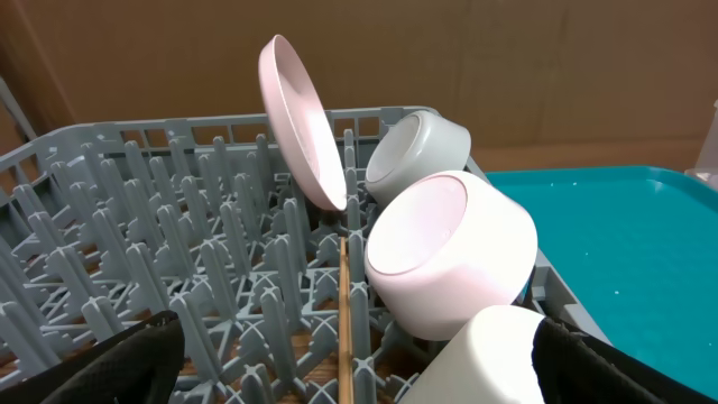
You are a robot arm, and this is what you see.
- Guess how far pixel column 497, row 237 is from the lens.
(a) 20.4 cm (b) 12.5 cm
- a
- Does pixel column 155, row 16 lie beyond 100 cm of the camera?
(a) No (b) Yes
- a
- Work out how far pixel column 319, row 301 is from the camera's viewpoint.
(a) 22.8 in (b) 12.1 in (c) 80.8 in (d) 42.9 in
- b
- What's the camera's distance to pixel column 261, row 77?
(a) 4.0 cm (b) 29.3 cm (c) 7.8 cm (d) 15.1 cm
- b
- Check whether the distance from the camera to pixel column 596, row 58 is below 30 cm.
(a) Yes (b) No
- b
